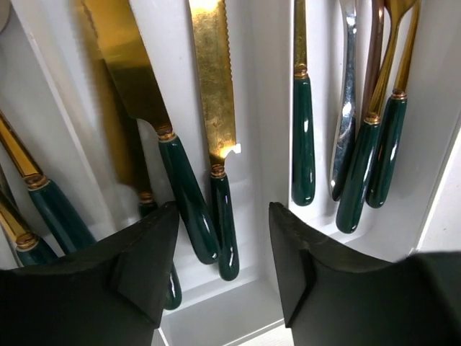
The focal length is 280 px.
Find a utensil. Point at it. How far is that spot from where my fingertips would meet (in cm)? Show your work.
Where the fingertips would meet: at (221, 207), depth ≈ 14.9 cm
Utensil: at (396, 107), depth ≈ 16.3 cm
Forward = object depth - fingertip depth = 16.3 - 14.9 = 1.4 cm
Right of the fingertips ≈ 10.1 cm
Down from the fingertips ≈ -5.7 cm
Distance = √(forward² + right² + down²) = √(1.4² + 10.1² + (-5.7)²) = 11.7 cm
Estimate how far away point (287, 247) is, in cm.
10.4
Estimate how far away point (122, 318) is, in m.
0.079
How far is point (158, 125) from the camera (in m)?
0.124
